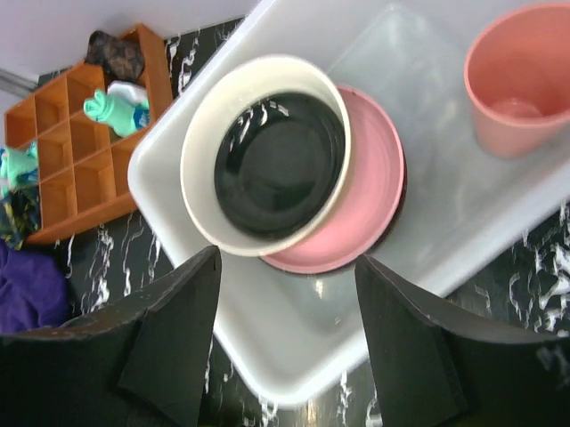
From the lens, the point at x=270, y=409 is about 41.7 centimetres away.
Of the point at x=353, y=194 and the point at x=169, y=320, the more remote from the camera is the point at x=353, y=194.
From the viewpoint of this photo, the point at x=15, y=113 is 63.2 centimetres away.
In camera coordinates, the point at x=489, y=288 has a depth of 34.1 centimetres.
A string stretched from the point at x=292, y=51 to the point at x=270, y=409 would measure 41.8 centimetres.
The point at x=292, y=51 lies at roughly 38.4 centimetres from the camera.
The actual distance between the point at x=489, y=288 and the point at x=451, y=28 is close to 27.7 centimetres.
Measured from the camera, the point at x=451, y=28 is 37.2 centimetres away.
